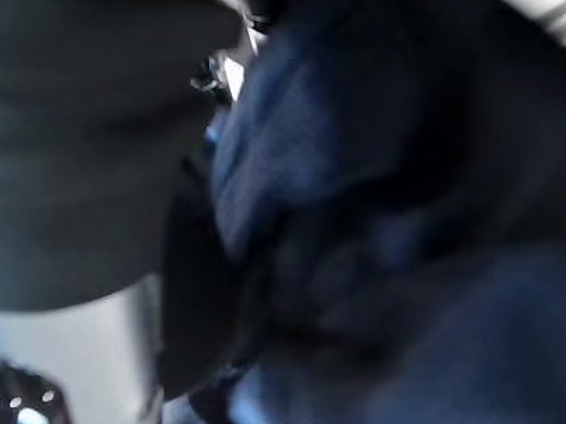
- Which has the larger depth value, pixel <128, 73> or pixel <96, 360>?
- Pixel <96, 360>
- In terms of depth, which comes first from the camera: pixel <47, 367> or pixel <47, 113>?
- Pixel <47, 113>
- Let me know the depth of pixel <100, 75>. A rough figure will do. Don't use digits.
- Seven centimetres
